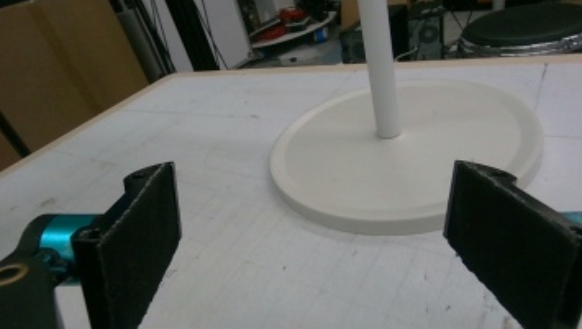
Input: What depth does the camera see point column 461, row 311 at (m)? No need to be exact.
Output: 0.17 metres
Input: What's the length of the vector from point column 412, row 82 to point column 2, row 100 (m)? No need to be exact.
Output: 1.89 metres
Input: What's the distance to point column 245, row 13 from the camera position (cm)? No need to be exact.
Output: 298 centimetres
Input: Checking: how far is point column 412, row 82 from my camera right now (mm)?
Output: 361 millimetres
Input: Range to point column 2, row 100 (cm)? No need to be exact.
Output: 157 centimetres
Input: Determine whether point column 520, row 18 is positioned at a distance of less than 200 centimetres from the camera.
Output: Yes
